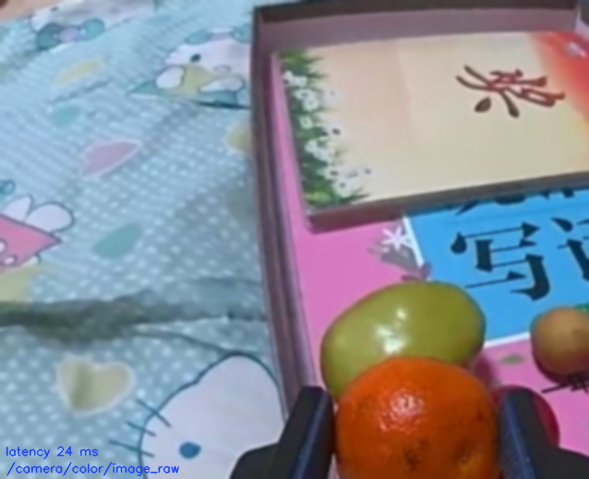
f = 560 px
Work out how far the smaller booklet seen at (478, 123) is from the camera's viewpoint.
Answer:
25.5 cm
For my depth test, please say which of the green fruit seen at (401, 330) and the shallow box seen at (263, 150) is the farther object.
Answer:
the shallow box
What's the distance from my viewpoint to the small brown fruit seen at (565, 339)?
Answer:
16.2 cm
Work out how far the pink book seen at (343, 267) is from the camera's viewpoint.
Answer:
21.5 cm
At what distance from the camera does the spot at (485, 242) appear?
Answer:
21.6 cm
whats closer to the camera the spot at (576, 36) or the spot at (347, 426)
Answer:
the spot at (347, 426)
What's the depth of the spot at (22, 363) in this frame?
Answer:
19.6 cm
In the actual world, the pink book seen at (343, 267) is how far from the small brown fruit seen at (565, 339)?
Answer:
8.9 cm
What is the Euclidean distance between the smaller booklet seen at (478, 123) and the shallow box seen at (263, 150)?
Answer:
10.5 cm
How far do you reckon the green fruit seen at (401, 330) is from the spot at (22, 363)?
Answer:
14.7 cm
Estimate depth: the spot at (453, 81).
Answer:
28.2 cm
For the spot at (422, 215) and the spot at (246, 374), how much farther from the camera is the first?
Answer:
4.1 cm
